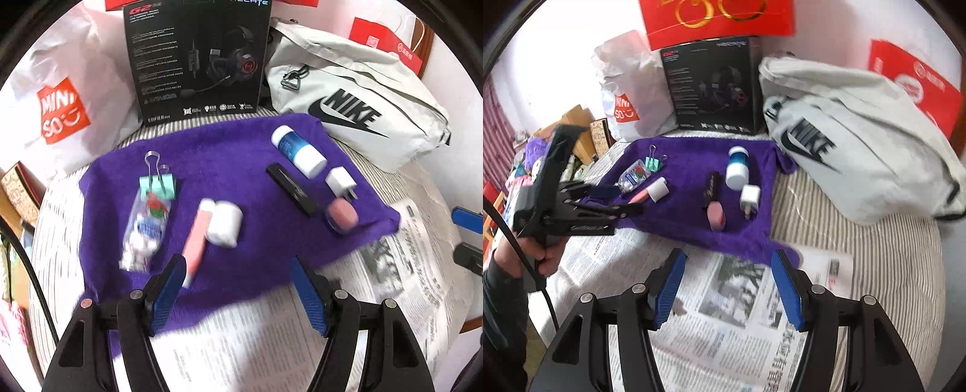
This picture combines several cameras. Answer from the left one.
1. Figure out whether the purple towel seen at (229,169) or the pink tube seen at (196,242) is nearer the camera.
The pink tube is the nearer one.
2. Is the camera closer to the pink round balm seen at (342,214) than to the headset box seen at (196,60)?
Yes
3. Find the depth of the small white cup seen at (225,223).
Depth: 161 millimeters.
